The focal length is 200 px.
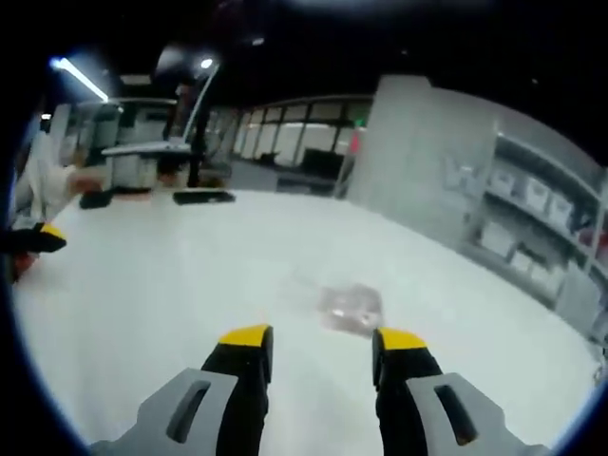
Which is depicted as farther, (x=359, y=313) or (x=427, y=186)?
(x=427, y=186)

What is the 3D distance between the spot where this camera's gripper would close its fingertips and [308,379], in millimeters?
60

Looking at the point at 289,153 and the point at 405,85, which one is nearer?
the point at 405,85

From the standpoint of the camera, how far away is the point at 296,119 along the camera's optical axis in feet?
13.199

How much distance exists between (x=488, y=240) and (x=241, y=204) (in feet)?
7.275

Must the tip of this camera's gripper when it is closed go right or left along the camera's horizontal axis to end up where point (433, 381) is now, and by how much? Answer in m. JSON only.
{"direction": "right", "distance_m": 0.030}

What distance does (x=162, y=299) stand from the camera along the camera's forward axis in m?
0.150

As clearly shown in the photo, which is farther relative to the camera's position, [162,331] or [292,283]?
[292,283]

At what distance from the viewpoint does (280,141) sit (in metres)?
4.326

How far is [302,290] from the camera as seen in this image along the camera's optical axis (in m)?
0.245

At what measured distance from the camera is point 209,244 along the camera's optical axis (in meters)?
0.276

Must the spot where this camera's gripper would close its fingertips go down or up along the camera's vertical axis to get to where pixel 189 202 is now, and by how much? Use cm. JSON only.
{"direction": "up", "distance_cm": 13.5}

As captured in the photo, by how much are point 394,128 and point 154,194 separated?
107.13 inches

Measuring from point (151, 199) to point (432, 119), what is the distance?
2.900 m

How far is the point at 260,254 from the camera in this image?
300 millimetres

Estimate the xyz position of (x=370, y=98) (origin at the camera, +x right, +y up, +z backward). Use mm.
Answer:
(924, 2385, -2818)

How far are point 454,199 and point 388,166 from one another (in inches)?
37.88

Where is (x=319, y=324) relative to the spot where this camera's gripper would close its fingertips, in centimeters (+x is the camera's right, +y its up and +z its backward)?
(-0.8, -3.6, -6.7)

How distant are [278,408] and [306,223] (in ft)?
1.435

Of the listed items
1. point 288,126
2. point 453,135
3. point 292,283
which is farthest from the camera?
point 288,126

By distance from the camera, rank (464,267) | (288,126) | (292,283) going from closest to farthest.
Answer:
(292,283)
(464,267)
(288,126)

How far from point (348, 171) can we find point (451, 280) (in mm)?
2463

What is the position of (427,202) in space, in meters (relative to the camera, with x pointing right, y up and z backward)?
(1.362, 0.410, -2.209)

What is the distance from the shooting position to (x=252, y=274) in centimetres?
24.5

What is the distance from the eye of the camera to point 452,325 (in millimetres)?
234

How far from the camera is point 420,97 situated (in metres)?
1.991

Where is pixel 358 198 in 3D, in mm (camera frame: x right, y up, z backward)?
(575, 519, -2690)
